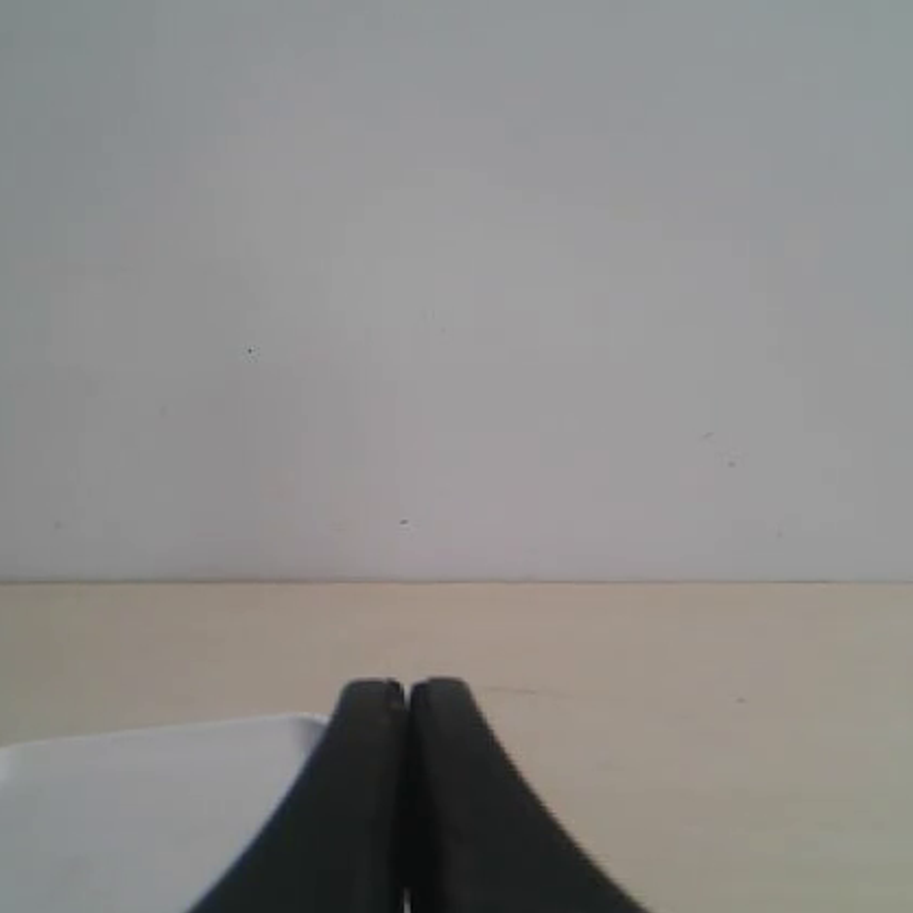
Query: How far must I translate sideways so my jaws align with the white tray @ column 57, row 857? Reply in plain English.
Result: Compared with the fingertips, the white tray @ column 57, row 857 sits off to the side by 5.8 inches left.
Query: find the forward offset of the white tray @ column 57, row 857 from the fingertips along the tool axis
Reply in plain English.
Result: The white tray @ column 57, row 857 lies ahead of the gripper tips, along the gripper axis, by 11.4 inches.
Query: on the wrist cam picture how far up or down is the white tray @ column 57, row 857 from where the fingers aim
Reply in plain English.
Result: From the hand camera's perspective, the white tray @ column 57, row 857 is offset from the gripper centerline by 10.2 inches down.
